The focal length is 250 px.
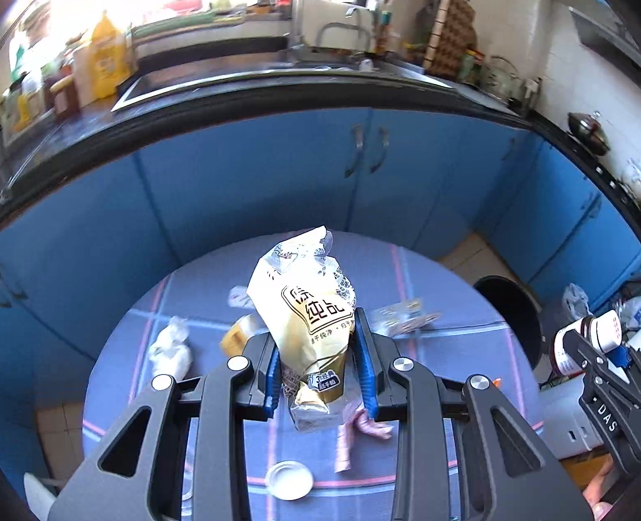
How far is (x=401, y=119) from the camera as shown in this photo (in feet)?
1.40

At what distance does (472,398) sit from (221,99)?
360mm

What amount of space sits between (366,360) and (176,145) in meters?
0.33

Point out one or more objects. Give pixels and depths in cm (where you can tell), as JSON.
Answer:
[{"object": "white lid", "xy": [289, 481]}, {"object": "round table", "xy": [466, 354], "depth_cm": 26.4}, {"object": "pink wrapper", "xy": [351, 433], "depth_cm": 19.0}]

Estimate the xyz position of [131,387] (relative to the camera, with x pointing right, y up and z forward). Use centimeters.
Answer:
(-20.8, -14.1, 19.7)

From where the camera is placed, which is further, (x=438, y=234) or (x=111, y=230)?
(x=438, y=234)

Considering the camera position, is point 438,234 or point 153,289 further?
point 438,234

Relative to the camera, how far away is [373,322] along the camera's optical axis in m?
0.28

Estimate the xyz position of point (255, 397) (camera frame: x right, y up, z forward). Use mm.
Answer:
(-19, -39, 64)

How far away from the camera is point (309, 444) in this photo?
0.642 feet

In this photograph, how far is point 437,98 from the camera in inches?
16.73

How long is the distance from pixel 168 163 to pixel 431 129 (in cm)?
52.8

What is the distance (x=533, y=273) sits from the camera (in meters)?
1.04

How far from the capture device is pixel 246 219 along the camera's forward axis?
1.402ft

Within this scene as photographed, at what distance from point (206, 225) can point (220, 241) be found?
0.05 meters

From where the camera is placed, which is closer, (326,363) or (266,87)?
(326,363)

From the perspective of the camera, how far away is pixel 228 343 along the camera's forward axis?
0.744ft

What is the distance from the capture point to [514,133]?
65.8 cm
